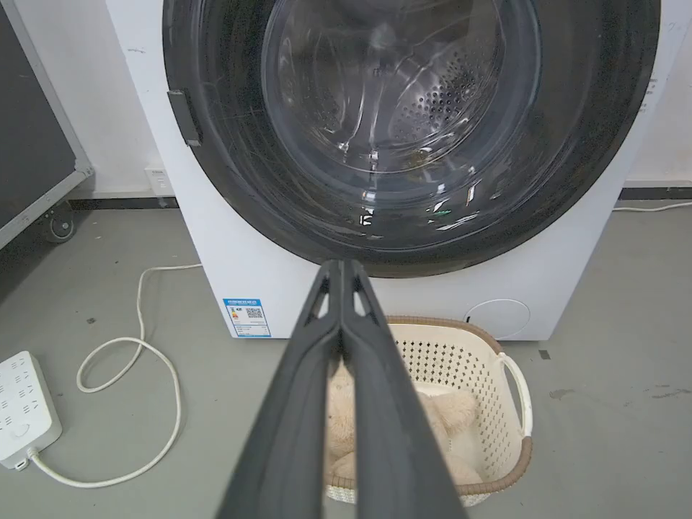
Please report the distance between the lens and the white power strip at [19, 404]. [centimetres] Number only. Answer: 63.2
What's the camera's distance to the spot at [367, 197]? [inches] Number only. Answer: 19.6
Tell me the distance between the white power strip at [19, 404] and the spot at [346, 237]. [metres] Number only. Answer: 0.686
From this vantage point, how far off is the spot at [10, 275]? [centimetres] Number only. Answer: 98.5
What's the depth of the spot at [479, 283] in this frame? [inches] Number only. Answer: 22.3
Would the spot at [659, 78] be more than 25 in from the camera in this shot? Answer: no
